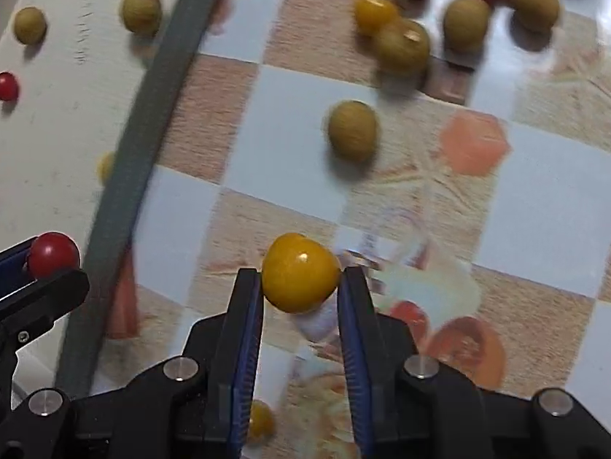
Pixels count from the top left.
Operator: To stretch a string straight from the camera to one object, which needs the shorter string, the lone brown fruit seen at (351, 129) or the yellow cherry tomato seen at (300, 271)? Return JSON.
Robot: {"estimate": "the yellow cherry tomato"}
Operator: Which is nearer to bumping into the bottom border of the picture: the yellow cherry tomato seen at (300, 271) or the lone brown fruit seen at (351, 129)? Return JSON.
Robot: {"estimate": "the yellow cherry tomato"}
